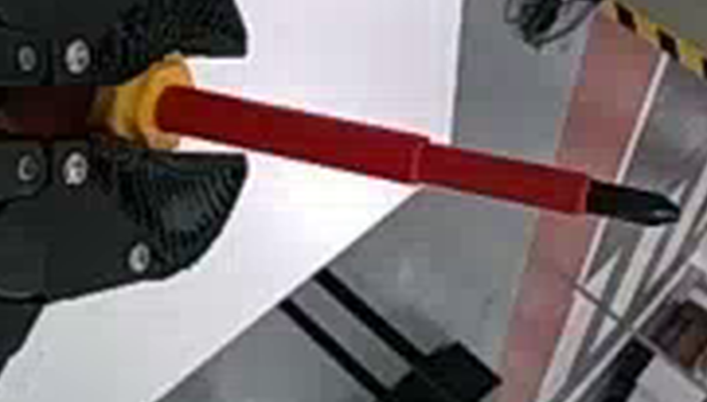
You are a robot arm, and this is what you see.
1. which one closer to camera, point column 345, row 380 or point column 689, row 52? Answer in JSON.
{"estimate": "point column 689, row 52"}
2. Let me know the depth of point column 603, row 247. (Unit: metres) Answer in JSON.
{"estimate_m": 5.50}
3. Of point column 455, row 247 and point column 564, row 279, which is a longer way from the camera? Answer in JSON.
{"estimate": "point column 564, row 279"}
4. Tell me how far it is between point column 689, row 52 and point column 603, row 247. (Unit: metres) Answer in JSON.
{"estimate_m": 2.95}
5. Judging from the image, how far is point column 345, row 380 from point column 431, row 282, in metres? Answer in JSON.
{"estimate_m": 0.55}
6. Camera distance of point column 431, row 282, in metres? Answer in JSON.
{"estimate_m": 3.65}
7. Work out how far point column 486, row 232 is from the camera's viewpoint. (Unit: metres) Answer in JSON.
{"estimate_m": 3.74}
